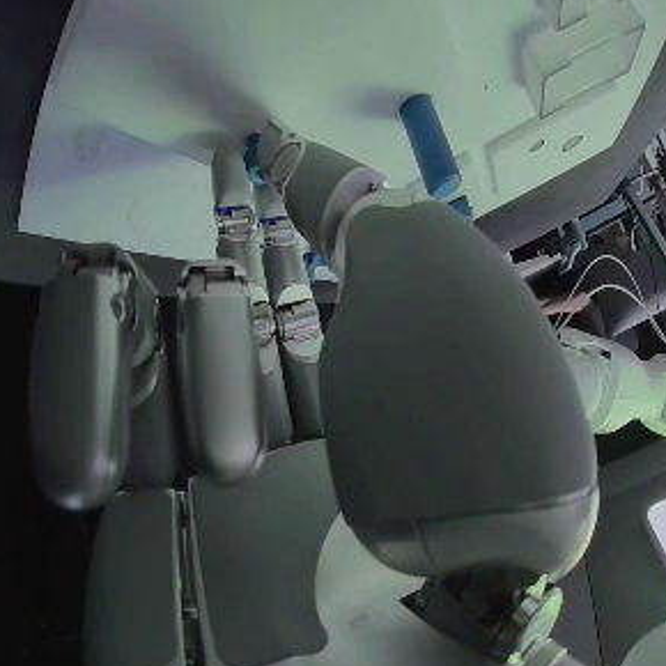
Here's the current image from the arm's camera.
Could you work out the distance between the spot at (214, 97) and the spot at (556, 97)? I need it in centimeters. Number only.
17.6
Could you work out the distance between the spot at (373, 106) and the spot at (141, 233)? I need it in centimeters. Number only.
15.9
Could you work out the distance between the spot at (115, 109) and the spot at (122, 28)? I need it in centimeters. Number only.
2.9
